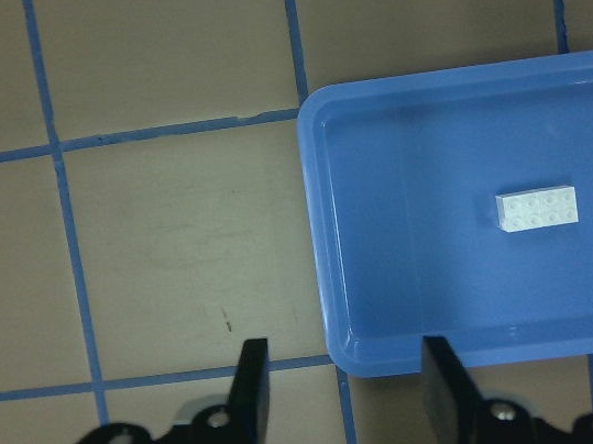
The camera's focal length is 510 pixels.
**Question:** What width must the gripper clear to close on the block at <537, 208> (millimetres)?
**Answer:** 33mm

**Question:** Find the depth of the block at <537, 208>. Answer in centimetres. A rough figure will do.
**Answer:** 45cm

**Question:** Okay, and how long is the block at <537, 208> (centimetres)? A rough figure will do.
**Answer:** 7cm

